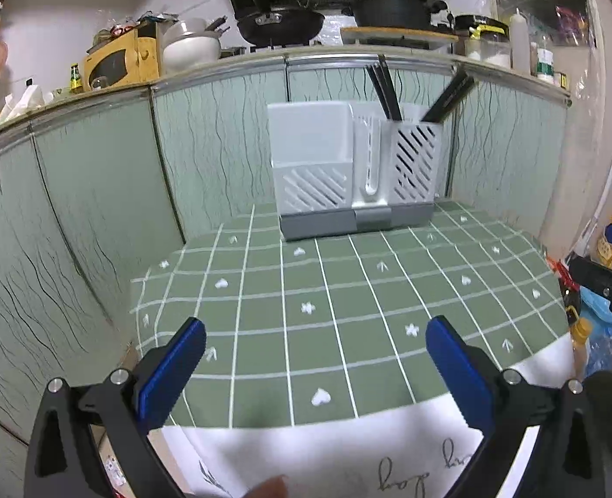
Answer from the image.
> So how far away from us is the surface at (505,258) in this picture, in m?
0.309 m
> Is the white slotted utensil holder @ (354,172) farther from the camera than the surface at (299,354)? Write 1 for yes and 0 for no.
1
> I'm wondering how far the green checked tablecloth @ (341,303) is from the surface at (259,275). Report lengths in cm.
10.7 cm
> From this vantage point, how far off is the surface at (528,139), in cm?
53.4 cm
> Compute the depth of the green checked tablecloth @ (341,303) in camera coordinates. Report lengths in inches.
10.8 in
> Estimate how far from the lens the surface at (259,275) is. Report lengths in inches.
12.6 in
